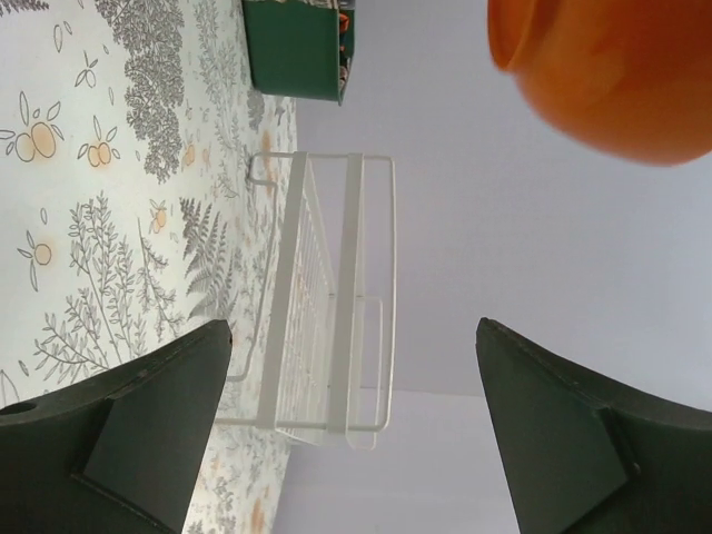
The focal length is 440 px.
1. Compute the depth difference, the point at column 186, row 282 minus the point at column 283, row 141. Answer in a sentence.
Depth difference is -265 mm.
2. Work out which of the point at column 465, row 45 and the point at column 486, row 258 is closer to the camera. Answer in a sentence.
The point at column 465, row 45 is closest.
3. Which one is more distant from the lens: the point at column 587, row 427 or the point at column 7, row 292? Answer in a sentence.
That's the point at column 7, row 292.
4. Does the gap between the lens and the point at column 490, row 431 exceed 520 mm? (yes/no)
yes
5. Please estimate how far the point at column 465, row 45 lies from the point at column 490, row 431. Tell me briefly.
Looks like 672 mm.
